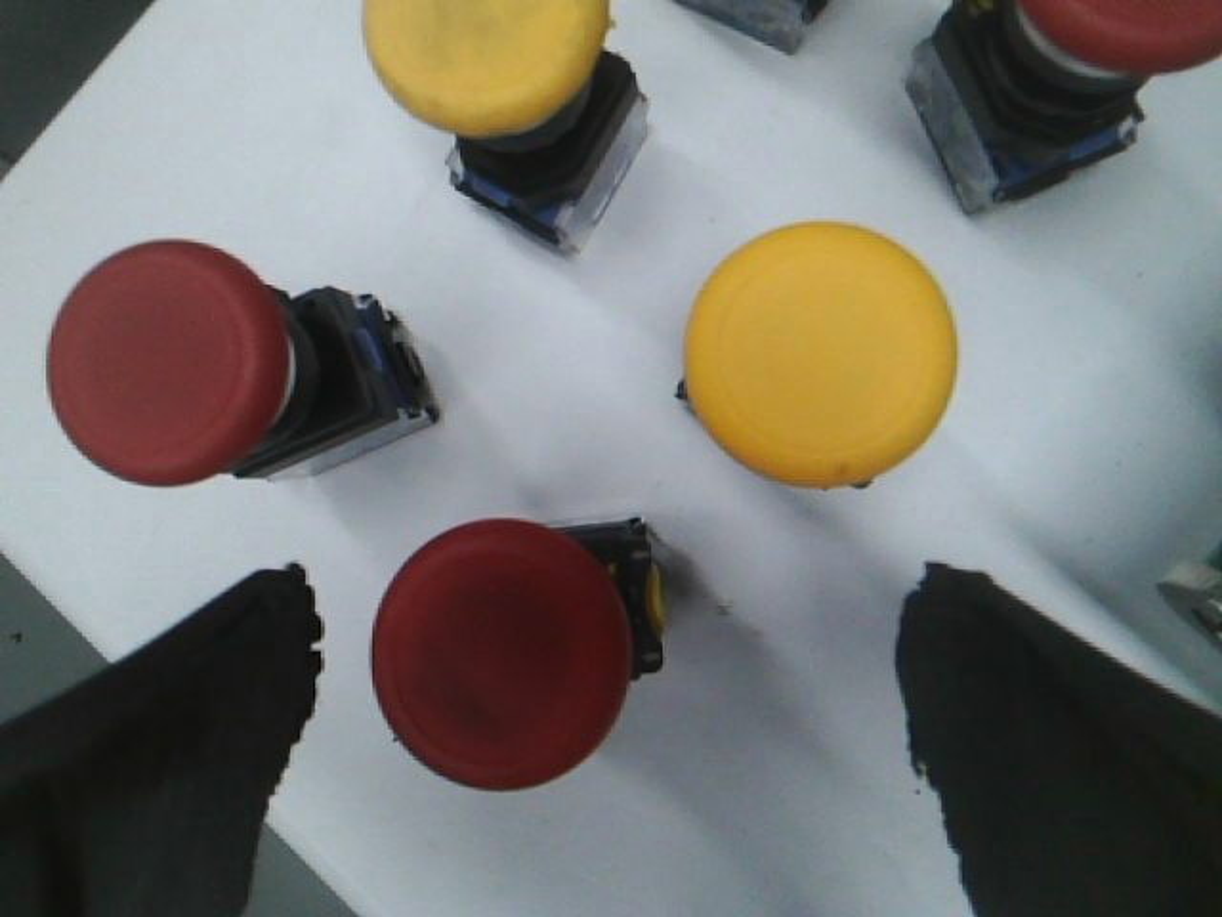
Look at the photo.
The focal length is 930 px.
If this photo were flipped horizontally, which side of the yellow button located at (821,329) would the red button located at (503,640) appear on, right or left?
right
To push the red button located at (503,640) toward the yellow button located at (821,329), should I put my hand on the left or right side of the red button located at (503,640), as seen from the camera?
left
